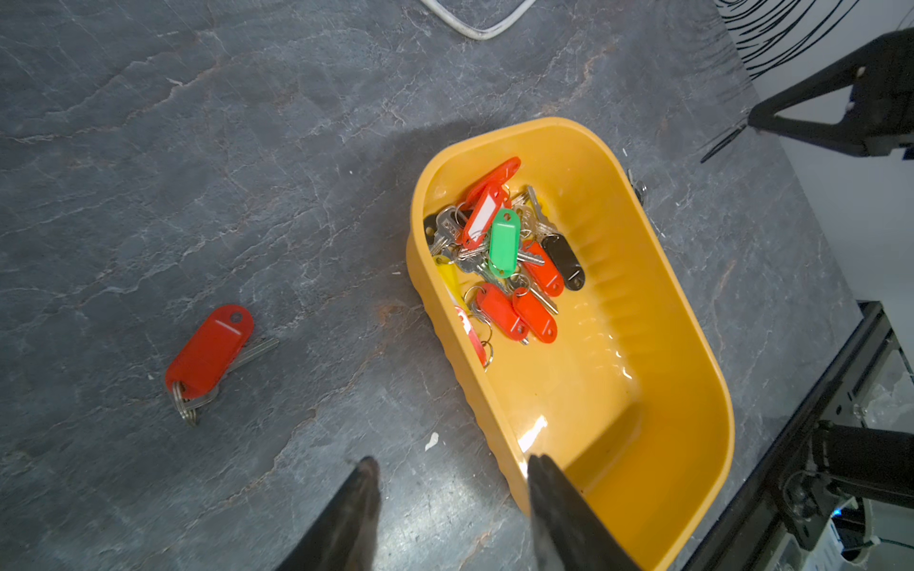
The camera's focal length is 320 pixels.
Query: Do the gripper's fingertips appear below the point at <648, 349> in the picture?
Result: yes
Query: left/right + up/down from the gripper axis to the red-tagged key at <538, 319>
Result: 63 mm right / 41 mm down
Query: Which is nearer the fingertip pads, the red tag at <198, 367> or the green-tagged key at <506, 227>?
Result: the red tag
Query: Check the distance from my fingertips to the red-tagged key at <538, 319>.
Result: 162 mm
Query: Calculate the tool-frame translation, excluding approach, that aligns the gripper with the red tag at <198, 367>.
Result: 132 mm left / 20 mm down
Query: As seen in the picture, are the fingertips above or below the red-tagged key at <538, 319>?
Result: below
